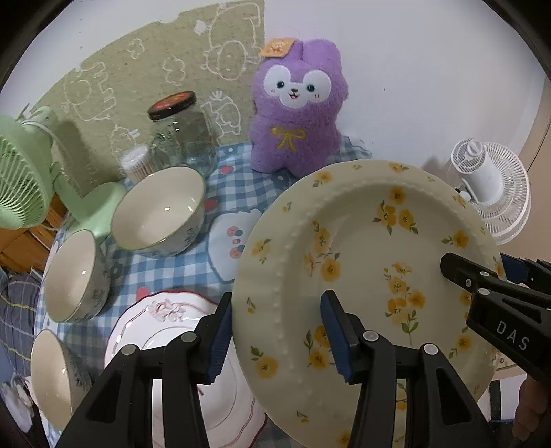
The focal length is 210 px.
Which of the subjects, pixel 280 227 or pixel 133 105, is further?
pixel 133 105

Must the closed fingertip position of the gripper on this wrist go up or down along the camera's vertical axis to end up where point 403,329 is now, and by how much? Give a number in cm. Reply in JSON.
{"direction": "down", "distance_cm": 2.4}

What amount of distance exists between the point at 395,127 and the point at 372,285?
0.425m

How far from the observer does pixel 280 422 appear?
0.073m

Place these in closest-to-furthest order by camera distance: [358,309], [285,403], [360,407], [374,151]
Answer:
1. [360,407]
2. [285,403]
3. [358,309]
4. [374,151]

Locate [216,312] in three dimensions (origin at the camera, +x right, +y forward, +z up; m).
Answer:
(-0.030, 0.095, -0.034)

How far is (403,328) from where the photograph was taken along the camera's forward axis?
11.3 centimetres

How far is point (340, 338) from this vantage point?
79 mm

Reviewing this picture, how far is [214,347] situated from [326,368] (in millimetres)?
65

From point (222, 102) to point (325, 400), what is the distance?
1.287ft

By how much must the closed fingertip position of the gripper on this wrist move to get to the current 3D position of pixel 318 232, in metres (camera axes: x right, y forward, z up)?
(0.025, 0.000, 0.040)

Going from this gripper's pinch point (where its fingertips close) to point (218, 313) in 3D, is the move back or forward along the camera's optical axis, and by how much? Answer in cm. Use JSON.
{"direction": "back", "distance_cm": 3.6}

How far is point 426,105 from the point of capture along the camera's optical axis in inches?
12.47

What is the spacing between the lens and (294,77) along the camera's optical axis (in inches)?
8.35

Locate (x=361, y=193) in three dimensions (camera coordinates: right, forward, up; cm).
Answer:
(5.8, 13.6, 3.2)

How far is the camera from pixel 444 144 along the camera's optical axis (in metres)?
0.415

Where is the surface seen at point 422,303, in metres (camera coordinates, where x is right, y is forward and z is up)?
(0.102, 0.119, -0.044)

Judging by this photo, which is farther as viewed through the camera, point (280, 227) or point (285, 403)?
point (280, 227)

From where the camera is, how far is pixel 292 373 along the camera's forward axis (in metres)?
0.089

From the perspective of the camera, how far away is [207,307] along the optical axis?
177mm

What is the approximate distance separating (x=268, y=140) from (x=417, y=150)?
42.8cm

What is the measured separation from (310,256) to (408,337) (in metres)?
0.088

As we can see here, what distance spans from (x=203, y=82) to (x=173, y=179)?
175mm

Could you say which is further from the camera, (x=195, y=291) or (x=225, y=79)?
(x=225, y=79)

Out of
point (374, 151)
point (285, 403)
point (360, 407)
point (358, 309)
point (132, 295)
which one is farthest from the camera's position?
point (374, 151)

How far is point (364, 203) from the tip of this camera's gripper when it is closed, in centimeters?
8.7

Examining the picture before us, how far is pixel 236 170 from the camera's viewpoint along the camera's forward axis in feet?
1.073
